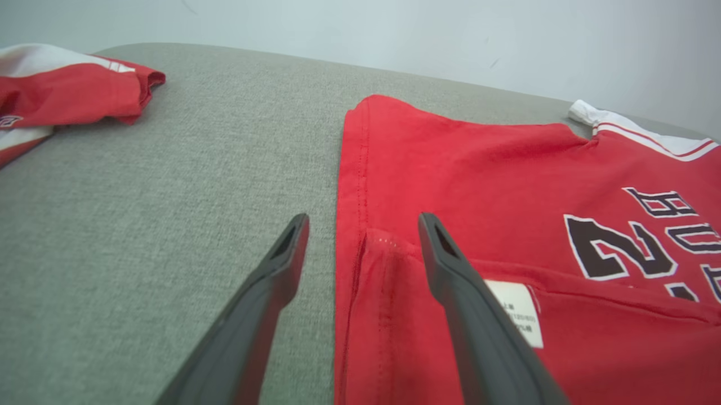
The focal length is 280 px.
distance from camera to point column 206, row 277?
Looks like 13 centimeters.

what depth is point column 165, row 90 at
Approximately 23 centimeters.

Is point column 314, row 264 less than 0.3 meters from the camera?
Yes.

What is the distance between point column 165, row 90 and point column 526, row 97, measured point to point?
My estimate is 39 centimeters.

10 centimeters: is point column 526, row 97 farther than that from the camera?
Yes.

